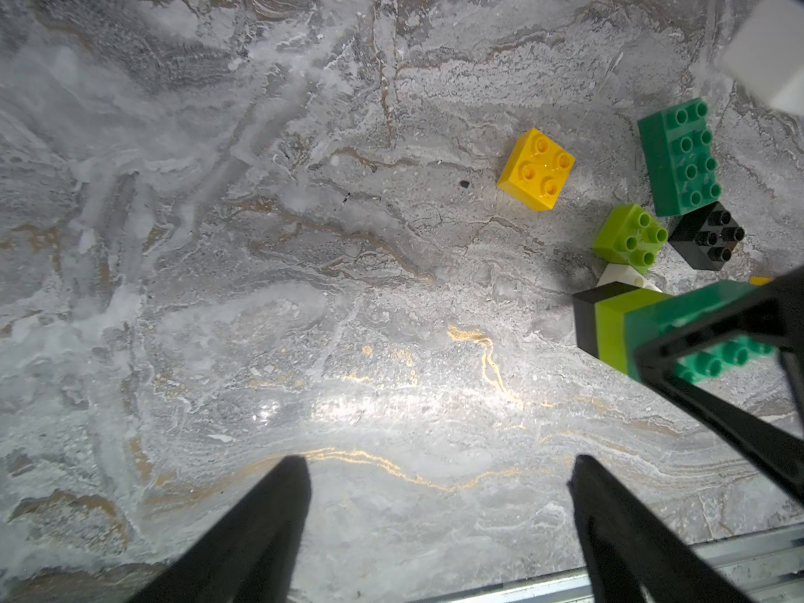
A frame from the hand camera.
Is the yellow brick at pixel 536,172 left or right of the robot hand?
right

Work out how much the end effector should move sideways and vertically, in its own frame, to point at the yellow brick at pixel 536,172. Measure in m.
0.053 right; 0.057 up

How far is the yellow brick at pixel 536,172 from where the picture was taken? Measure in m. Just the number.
0.189

